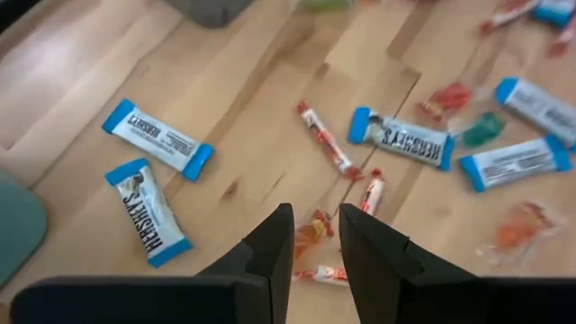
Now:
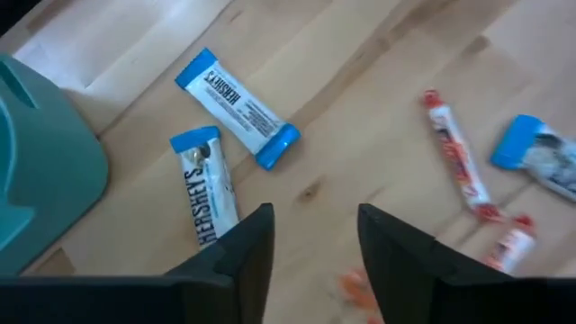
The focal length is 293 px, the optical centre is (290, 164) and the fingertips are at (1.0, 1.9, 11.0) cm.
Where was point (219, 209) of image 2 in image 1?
[160, 219]
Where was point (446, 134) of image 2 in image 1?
[315, 127]
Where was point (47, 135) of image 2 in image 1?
out of view
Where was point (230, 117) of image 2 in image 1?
[156, 147]
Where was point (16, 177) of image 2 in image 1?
out of view
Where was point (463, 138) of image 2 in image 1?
[326, 127]
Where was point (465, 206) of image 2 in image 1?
[340, 172]
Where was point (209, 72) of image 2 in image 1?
[130, 116]
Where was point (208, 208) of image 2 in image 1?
[150, 220]
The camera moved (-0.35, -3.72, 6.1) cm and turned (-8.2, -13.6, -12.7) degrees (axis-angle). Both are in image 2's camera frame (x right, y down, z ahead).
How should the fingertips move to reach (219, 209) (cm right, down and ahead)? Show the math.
Same point in image 1: (160, 219)
Lens distortion: small
Corrected for the turn = (160, 219) rotated by (8.2, 13.6, 12.7) degrees = (234, 154)
Disparity in y = 154 - 209 = -55 px
Pixels from centre = 154 - 164 = -10 px
Depth = (focal length × move down - pixels from centre × move ahead) / disparity = (293 × (-3.72) - (-10) × 6.1) / (-55) = (-1089.96 - (-61)) / (-55) = -1028.96 / (-55) = 18.7 cm
Right of the camera = (x - centre x) × depth / focal length = (219 - 290) × 18.7 / 293 = -4.5 cm
Down from the camera = (y - centre y) × depth / focal length = (209 - 164) × 18.7 / 293 = 2.9 cm
Offset = (right, down, depth) - fingertips = (-4.5, 2.9, 18.7) - (1.0, 1.9, 11.0) = (-5.5, 1.0, 7.7) cm
Is that point where the fingertips would close? no
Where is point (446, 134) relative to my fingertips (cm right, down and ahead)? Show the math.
Same point in image 1: (315, 127)
Lens distortion: small
Corrected for the turn = (315, 127) rotated by (8.2, 13.6, 12.7) degrees = (403, 95)
Disparity in x = 403 - 446 = -43 px
Pixels from centre = 403 - 290 = 113 px
Depth = (focal length × move right - pixels from centre × move ahead) / disparity = (293 × (-0.35) - 113 × 6.1) / (-43) = (-102.55 - 689.3) / (-43) = -791.85 / (-43) = 18.4 cm
Right of the camera = (x - centre x) × depth / focal length = (446 - 290) × 18.4 / 293 = 9.8 cm
Down from the camera = (y - centre y) × depth / focal length = (134 - 164) × 18.4 / 293 = -1.9 cm
Offset = (right, down, depth) - fingertips = (9.8, -1.9, 18.4) - (1.0, 1.9, 11.0) = (8.8, -3.8, 7.4) cm
Is that point where the fingertips would close? no
